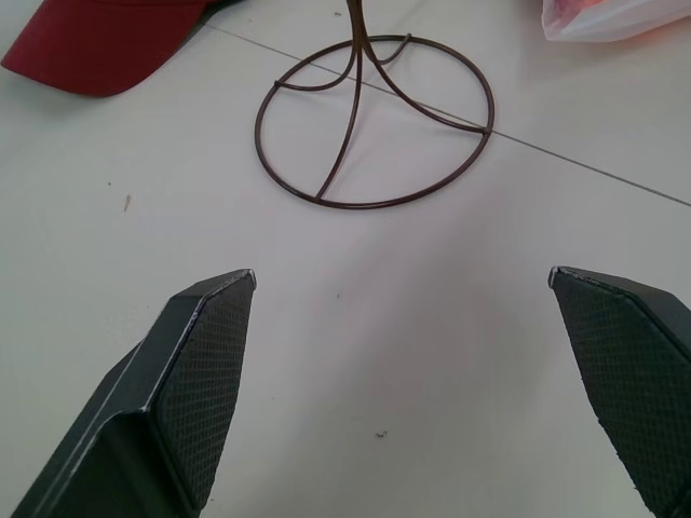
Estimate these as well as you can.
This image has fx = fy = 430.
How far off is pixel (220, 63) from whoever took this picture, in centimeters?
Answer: 37.8
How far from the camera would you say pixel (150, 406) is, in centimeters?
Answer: 5.7
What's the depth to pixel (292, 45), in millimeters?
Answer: 375
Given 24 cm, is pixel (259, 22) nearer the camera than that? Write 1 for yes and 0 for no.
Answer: 0
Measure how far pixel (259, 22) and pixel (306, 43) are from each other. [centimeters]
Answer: 6.7
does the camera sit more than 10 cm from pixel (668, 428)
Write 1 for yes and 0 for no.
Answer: 0
